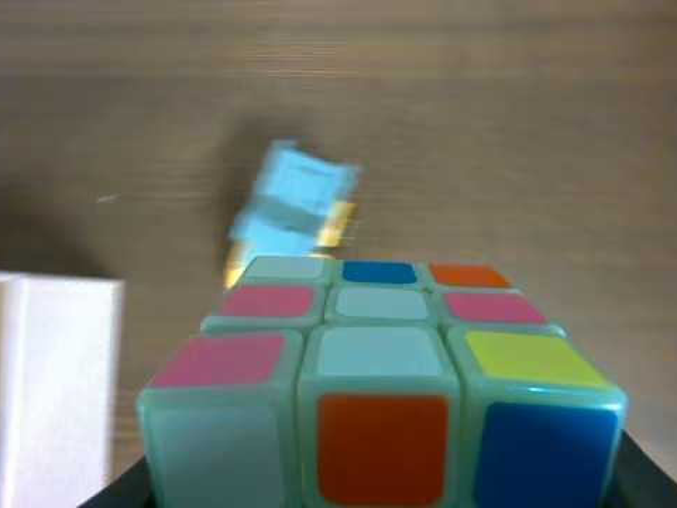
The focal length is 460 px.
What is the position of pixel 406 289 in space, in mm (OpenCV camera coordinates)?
(14, 7, 91)

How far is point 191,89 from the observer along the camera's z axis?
1.144ft

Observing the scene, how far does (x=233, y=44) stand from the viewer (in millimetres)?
352

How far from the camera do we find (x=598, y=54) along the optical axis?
1.141 ft

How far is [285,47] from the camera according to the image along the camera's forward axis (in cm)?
35.1

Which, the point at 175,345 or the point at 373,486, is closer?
the point at 373,486

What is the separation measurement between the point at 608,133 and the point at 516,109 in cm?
7.2

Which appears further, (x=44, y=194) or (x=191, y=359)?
(x=44, y=194)

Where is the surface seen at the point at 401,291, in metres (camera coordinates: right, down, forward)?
(0.012, 0.007, 0.090)

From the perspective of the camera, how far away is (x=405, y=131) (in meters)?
0.344

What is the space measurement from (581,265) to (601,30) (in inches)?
7.28

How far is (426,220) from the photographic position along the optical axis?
13.28 inches

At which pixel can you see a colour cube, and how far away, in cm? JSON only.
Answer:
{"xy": [377, 381], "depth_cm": 5.9}

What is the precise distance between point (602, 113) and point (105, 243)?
38.7 cm

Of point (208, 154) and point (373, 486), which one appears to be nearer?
point (373, 486)

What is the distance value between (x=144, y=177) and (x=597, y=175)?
0.339m

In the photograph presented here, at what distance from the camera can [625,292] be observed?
0.331m

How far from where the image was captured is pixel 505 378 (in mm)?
60
